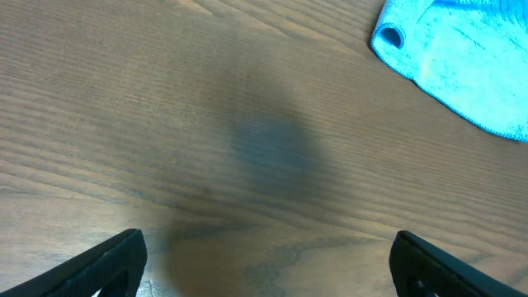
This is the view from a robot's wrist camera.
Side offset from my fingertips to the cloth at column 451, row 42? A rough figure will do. The left-right offset of the cloth at column 451, row 42 with respect to the end effector is 22 centimetres right.
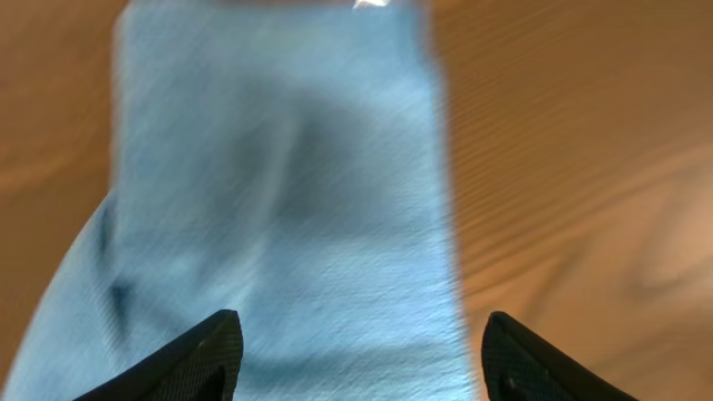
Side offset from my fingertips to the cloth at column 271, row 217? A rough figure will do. The left-right offset of the cloth at column 271, row 217 with respect to the end effector is 5 centimetres left.
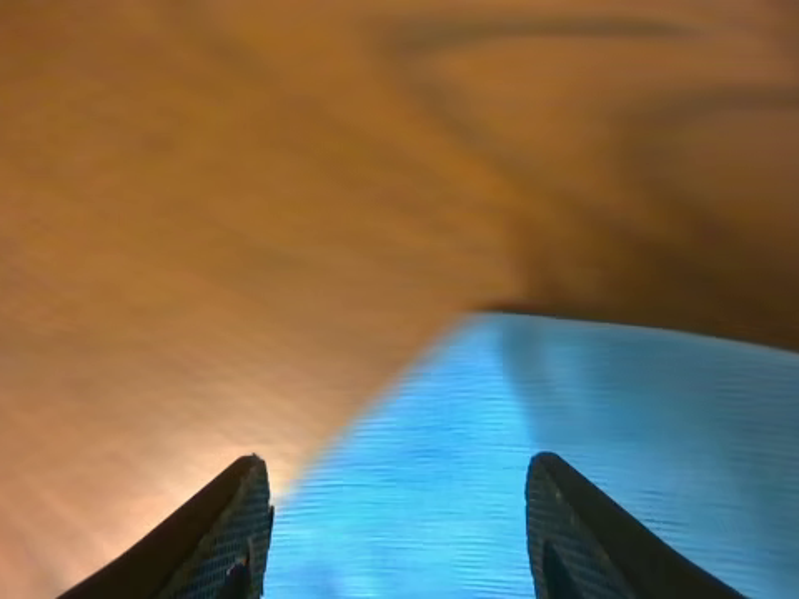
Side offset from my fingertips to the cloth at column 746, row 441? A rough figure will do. The left-right offset of the cloth at column 746, row 441 with respect to the end effector is 11 centimetres right.
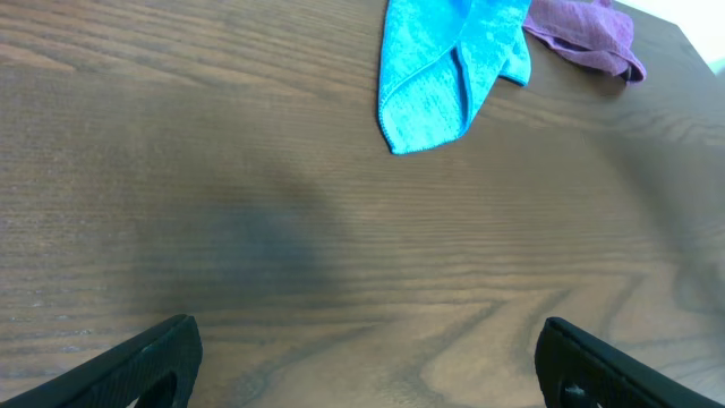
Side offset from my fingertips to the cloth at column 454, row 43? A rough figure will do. The left-right offset of the cloth at column 454, row 43 with respect to the end effector is 10 centimetres right.
